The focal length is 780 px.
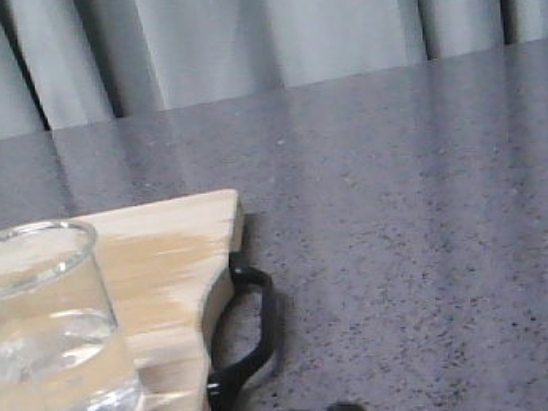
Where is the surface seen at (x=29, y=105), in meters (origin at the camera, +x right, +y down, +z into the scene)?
(-0.228, -0.093, 0.758)

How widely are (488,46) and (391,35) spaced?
0.295ft

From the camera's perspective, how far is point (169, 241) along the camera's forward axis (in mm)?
386

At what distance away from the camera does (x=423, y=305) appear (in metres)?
0.309

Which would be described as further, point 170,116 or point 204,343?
point 170,116

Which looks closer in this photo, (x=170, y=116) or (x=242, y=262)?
(x=242, y=262)

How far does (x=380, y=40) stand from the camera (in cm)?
70.6

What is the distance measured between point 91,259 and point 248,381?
8.3cm

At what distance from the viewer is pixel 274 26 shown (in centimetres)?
72.3

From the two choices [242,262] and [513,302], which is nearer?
[513,302]

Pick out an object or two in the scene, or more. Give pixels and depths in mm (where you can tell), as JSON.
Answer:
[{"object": "black handle", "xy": [246, 335], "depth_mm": 317}, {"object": "beaker", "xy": [40, 338]}]

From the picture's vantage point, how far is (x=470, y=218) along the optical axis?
37.7cm

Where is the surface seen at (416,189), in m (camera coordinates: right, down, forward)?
(0.079, -0.009, 0.429)

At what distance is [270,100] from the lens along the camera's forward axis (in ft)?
2.252

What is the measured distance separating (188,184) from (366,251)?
0.188 m

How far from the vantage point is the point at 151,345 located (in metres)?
0.292

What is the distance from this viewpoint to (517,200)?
0.383 m

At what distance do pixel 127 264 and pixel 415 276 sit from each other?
0.443ft
